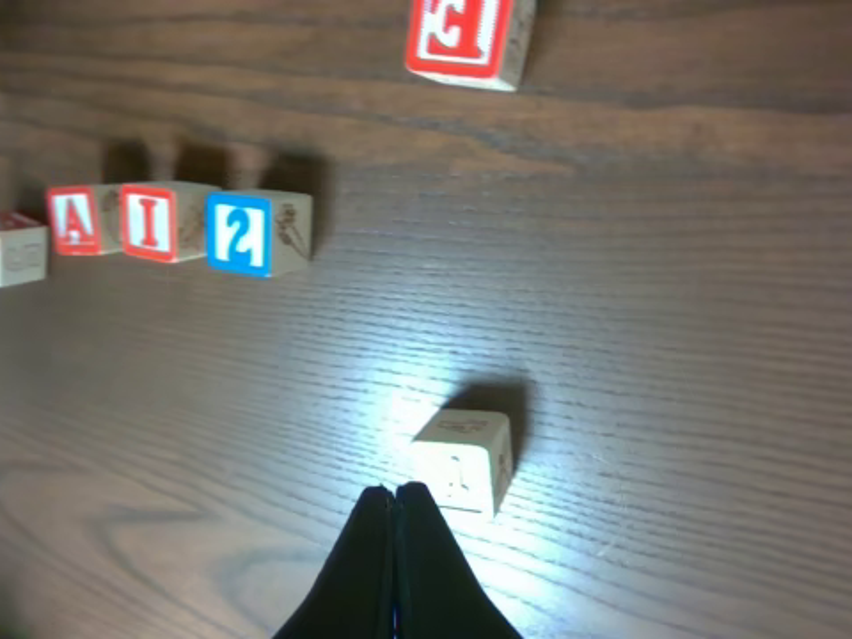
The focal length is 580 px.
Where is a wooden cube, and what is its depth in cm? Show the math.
Pixel: (4, 240)
Opposite edges: (2, 213), (2, 286)
Apparent size = 286 − 213 = 73 px
Real size ≈ 3.8 cm
Depth = focal length × real size / apparent size = 580 × 3.8 / 73 = 30.2 cm
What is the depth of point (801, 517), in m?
0.190
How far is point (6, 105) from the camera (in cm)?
29.8
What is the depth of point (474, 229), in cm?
21.2
